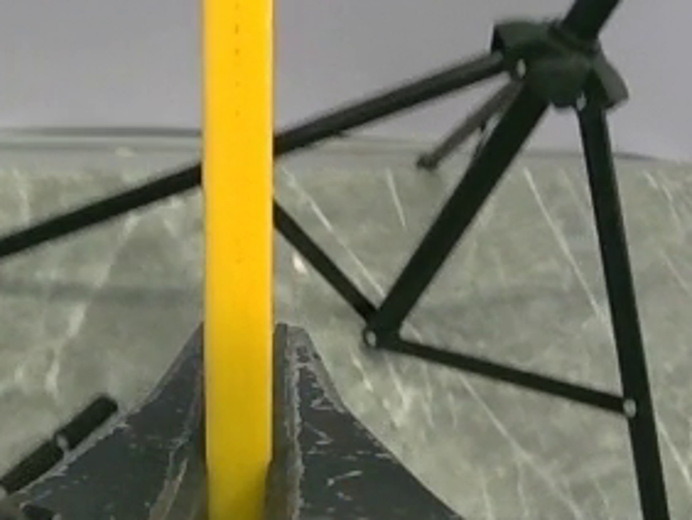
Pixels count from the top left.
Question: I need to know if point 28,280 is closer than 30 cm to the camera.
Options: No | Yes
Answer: No

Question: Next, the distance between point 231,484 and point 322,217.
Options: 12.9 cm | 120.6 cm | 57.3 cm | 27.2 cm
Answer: 57.3 cm

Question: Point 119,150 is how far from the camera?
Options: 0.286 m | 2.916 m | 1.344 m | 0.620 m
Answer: 0.620 m

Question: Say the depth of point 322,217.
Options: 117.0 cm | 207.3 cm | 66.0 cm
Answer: 66.0 cm

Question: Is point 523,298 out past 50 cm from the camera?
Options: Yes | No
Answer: Yes

